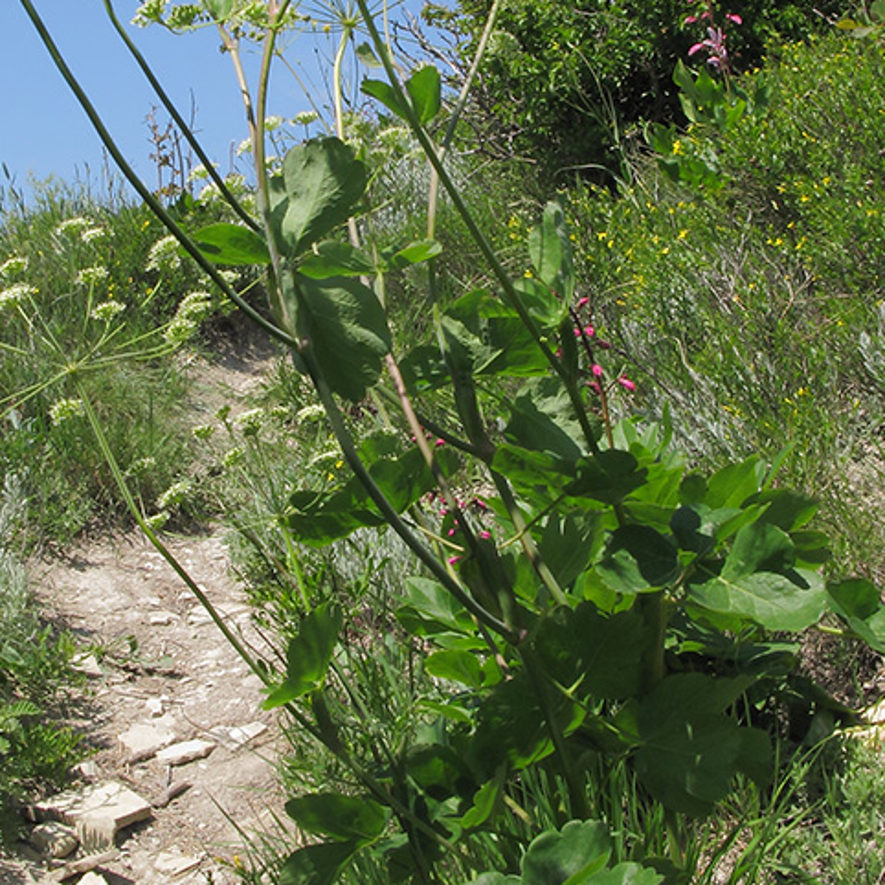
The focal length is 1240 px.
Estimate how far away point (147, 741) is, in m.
4.109
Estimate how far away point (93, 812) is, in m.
3.662
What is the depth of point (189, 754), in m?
4.004
